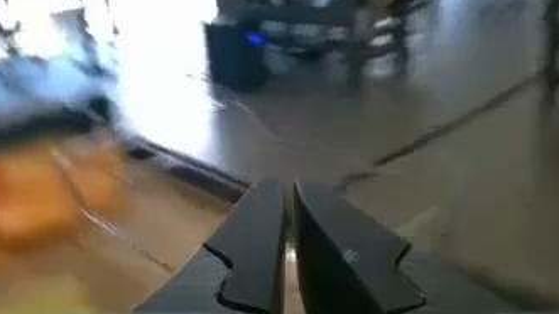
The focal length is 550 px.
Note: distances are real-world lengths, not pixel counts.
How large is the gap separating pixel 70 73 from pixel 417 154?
234.9cm

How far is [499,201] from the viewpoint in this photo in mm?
2240

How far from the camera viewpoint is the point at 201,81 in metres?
3.760

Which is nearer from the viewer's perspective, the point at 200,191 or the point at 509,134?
the point at 200,191

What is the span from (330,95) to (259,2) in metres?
0.822

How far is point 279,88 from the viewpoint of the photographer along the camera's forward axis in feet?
12.096

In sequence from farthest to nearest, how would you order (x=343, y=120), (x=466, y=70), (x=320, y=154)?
(x=466, y=70) > (x=343, y=120) > (x=320, y=154)

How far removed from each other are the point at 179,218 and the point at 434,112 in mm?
2810

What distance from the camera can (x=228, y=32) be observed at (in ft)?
11.261

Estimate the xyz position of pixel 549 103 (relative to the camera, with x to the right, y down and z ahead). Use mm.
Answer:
(1532, -308, 3185)

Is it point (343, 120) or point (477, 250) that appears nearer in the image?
point (477, 250)

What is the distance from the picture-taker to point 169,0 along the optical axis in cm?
405.0

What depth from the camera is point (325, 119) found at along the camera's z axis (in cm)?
311.0

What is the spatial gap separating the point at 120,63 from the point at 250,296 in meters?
4.173

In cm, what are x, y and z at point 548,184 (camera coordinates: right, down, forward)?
(109.9, 10.9, 233.0)

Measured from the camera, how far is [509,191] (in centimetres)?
230.6

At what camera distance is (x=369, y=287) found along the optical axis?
0.223ft

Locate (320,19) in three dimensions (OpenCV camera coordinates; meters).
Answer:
(0.251, -0.868, 3.413)

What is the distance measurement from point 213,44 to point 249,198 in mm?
3542

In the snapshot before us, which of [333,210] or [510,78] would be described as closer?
[333,210]

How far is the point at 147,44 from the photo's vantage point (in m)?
4.063

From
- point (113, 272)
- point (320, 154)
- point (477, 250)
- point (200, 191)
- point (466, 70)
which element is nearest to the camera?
point (113, 272)

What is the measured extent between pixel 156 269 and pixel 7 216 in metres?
0.157
